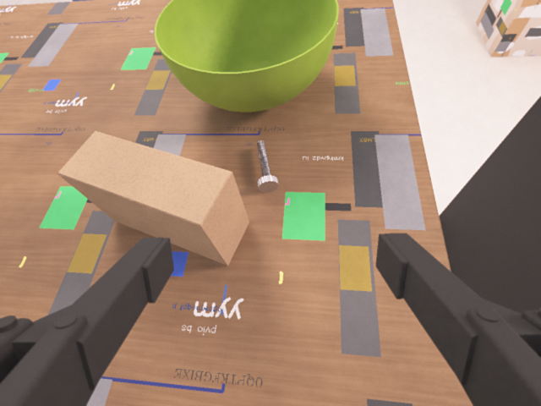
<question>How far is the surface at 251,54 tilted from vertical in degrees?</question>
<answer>53 degrees</answer>
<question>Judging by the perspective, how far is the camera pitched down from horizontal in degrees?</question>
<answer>60 degrees</answer>
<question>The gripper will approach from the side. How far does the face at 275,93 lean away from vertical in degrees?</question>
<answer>15 degrees</answer>
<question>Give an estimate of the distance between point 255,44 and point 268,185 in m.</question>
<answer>0.210 meters</answer>
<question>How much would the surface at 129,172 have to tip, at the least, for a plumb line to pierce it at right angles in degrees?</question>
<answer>0 degrees</answer>
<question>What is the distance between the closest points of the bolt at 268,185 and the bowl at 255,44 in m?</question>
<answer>0.030 meters</answer>
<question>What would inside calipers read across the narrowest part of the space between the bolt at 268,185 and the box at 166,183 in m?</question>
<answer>0.030 meters</answer>
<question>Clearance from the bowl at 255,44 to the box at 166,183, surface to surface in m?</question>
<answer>0.080 meters</answer>
